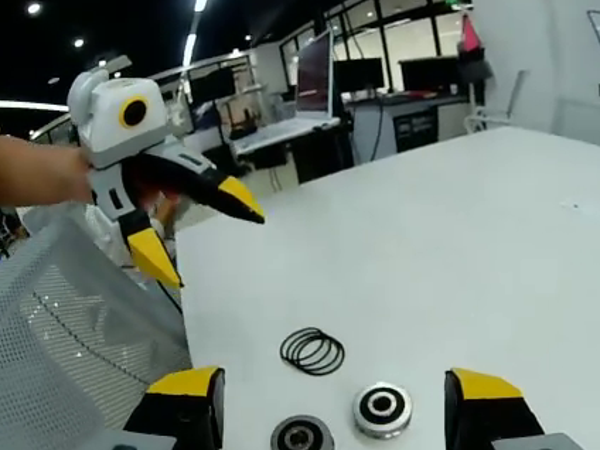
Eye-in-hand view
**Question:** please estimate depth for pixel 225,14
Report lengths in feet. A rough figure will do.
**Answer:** 11ft

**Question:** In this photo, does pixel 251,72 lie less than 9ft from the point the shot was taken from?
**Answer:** no

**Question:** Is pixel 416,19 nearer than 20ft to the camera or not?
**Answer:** yes

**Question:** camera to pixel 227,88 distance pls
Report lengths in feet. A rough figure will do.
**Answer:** 11ft

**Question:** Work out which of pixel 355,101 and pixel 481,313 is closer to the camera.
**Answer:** pixel 481,313

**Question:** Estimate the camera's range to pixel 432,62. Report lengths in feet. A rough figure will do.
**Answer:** 8ft

